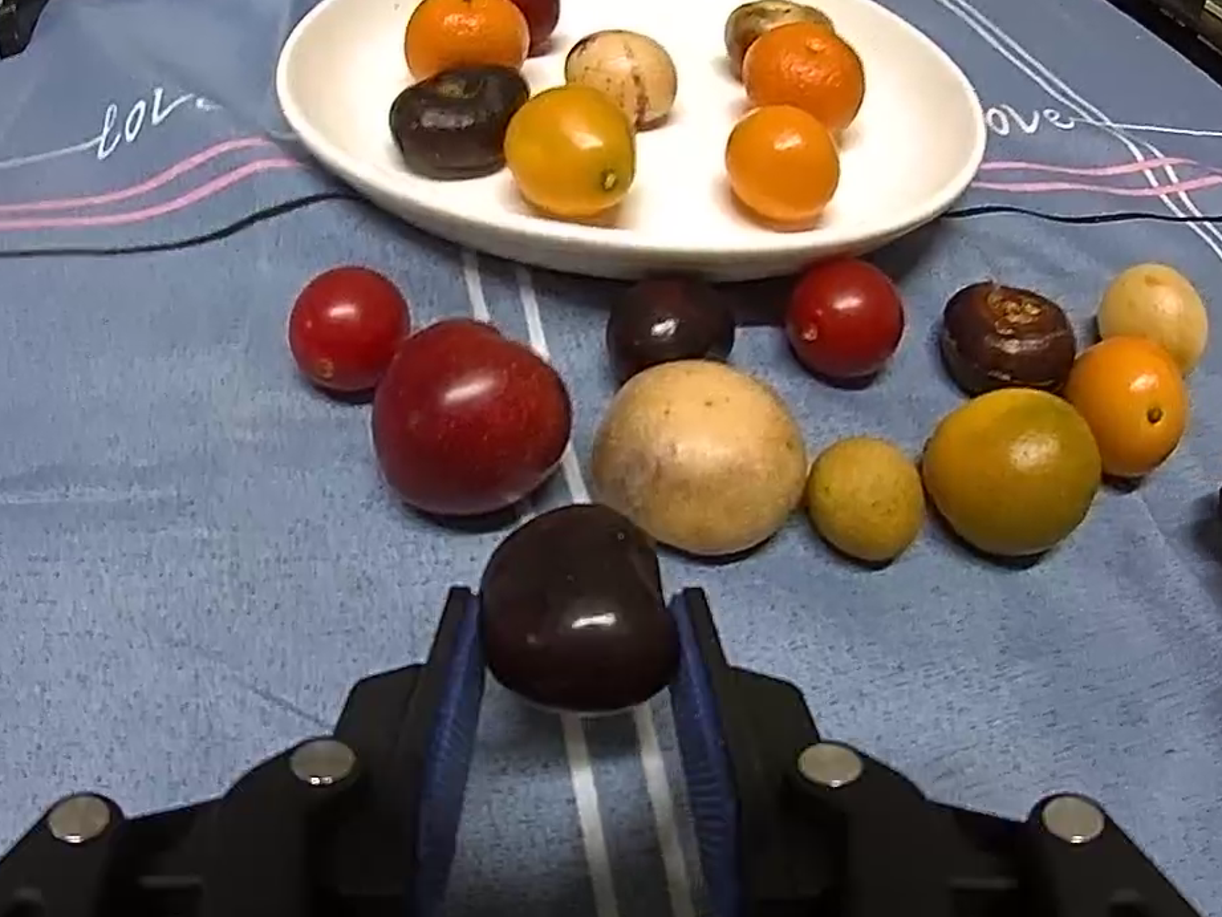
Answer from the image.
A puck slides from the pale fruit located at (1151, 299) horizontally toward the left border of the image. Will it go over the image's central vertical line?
Yes
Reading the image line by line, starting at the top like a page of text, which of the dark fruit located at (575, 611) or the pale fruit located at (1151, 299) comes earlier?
The pale fruit
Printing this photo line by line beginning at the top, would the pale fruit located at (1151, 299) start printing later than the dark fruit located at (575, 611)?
No
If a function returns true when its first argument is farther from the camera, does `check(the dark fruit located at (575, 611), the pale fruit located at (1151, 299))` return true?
No
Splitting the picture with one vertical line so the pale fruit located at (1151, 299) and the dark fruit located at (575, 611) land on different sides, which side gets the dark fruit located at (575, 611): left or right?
Left
